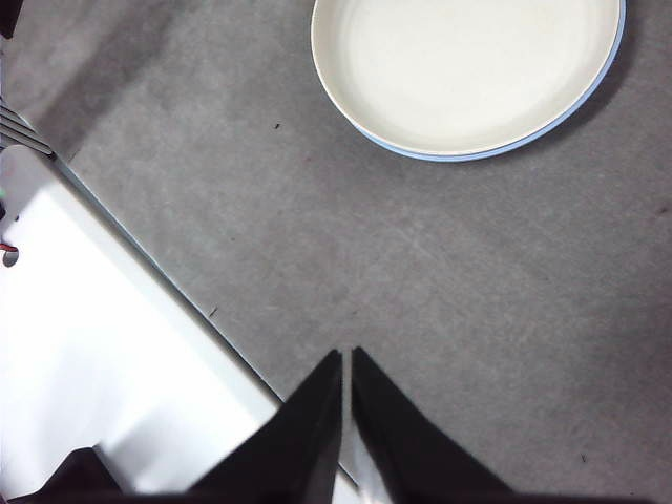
- sensor-to-blue plate near x=491, y=150 distance: 0.31 meters
- distance from camera to the white plate near x=467, y=63: 0.34 meters
- the surface at x=82, y=191 camera range: 0.44 meters
